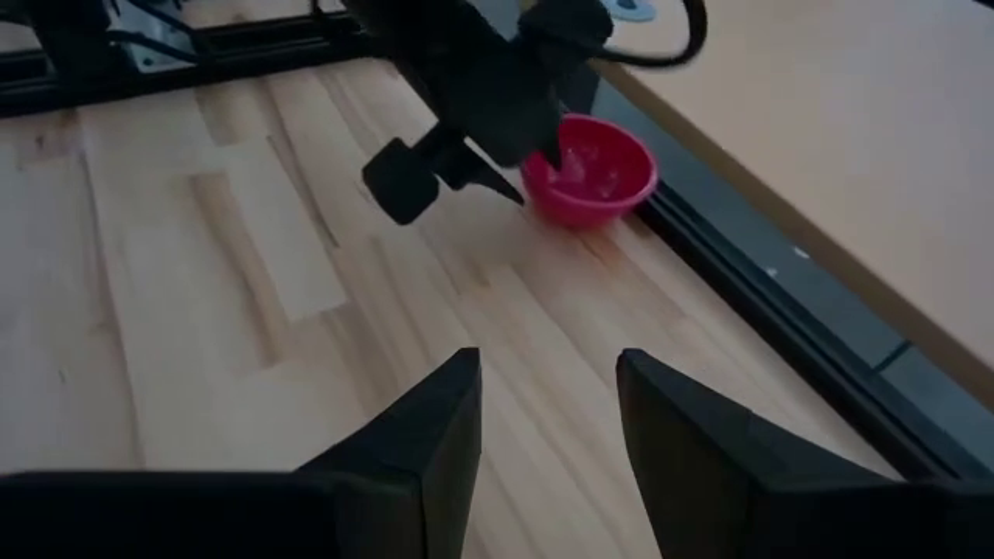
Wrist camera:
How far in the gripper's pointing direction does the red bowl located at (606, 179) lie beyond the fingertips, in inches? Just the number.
13.7
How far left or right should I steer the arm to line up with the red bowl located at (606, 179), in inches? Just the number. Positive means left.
-3.2
